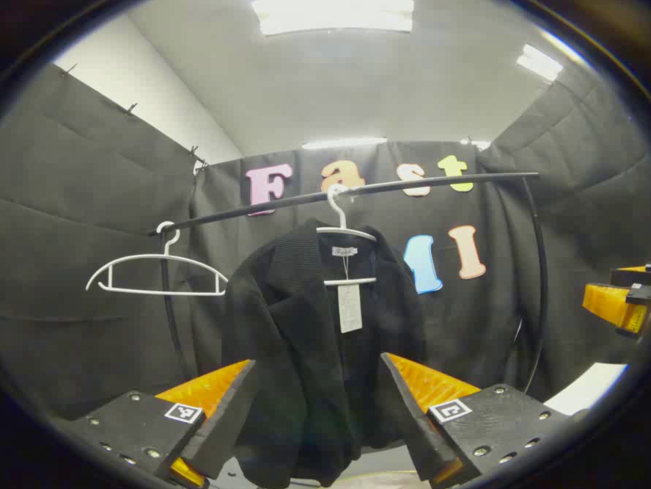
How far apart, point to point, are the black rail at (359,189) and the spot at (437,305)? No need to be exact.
81 centimetres
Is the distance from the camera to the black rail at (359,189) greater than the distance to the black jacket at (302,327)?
yes
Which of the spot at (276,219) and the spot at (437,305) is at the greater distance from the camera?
the spot at (276,219)
